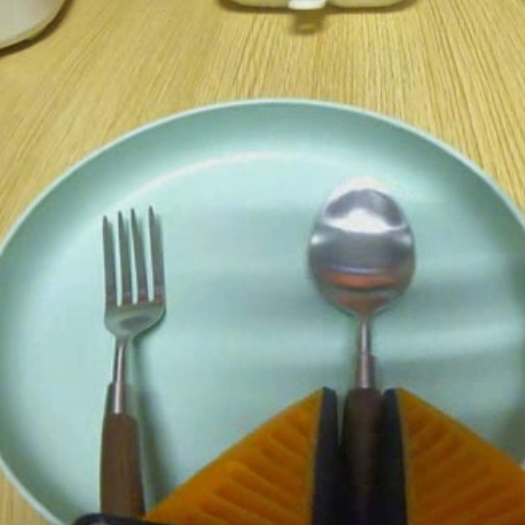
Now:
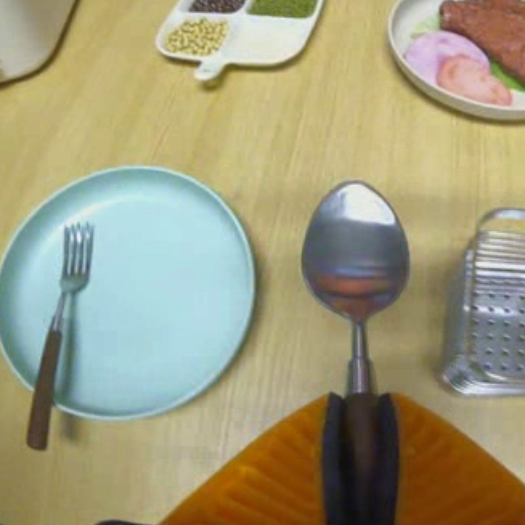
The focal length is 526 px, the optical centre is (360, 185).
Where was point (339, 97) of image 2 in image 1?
[488, 32]
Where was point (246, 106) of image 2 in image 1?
[368, 46]
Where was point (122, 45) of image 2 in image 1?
[157, 3]
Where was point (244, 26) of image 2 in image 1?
out of view
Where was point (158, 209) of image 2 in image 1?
[288, 171]
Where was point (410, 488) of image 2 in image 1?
on the gripper
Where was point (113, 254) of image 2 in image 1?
[216, 253]
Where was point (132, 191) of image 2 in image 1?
[232, 148]
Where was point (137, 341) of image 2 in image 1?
hidden
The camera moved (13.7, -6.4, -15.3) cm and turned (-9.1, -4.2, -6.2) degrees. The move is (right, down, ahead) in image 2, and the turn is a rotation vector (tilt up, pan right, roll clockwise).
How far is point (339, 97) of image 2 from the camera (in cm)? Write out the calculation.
Same point in image 1: (488, 32)
Lens distortion: too large to triangulate
Depth by eye ≈ 44.5 cm
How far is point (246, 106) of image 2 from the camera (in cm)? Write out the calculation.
Same point in image 1: (368, 46)
Lens distortion: too large to triangulate
Depth by eye ≈ 44.0 cm
